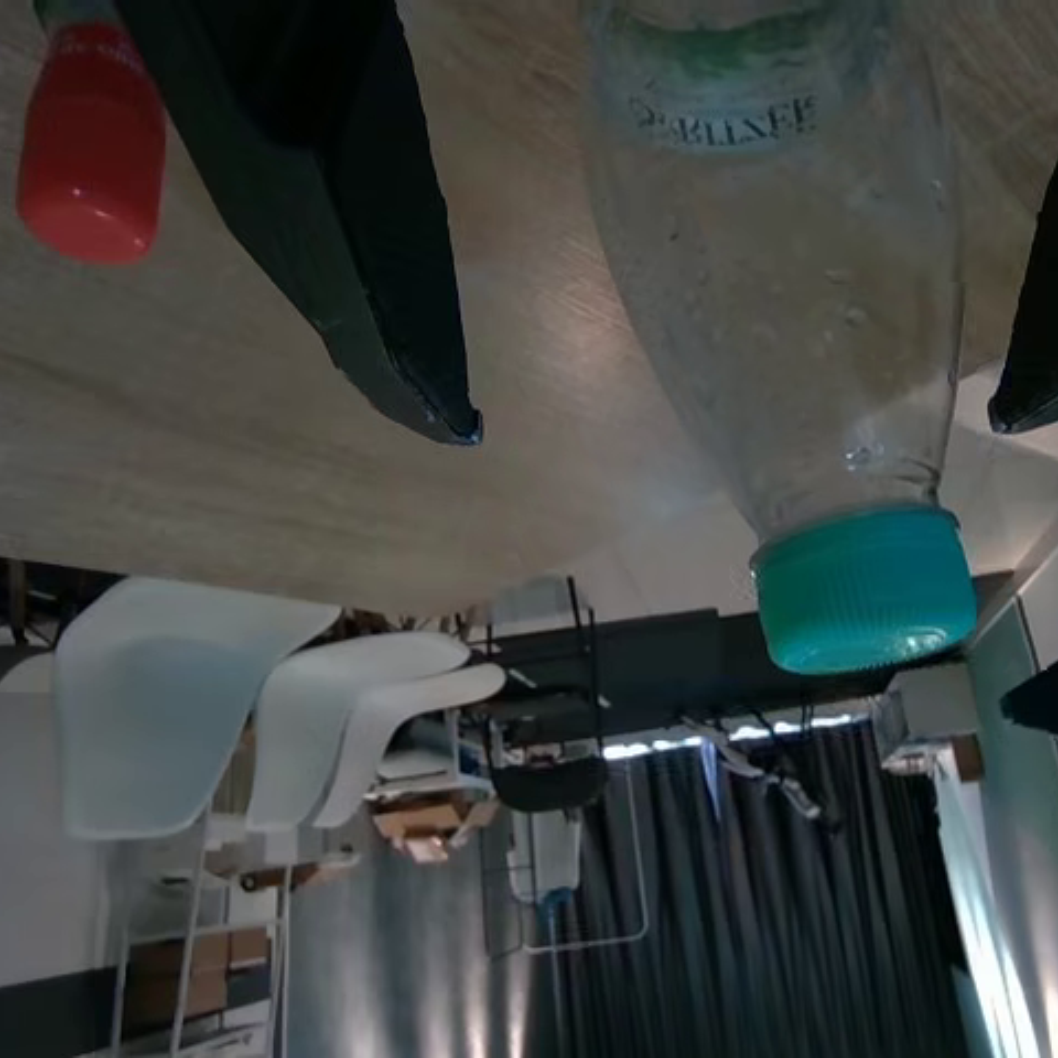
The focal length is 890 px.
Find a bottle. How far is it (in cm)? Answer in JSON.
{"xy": [102, 208], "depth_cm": 19.1}
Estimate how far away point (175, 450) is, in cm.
44.9
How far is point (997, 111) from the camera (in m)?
0.301
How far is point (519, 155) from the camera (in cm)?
29.7
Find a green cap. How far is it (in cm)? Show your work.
Position in the image: (867, 589)
Opposite edges: (759, 612), (969, 570)
Span in the image = √((969 − 759)² + (612 − 570)²) = 214 px
Real span ≈ 2.4 cm
Depth = focal length × real span / span in the image = 890 × 2.4 / 214 = 10.0 cm
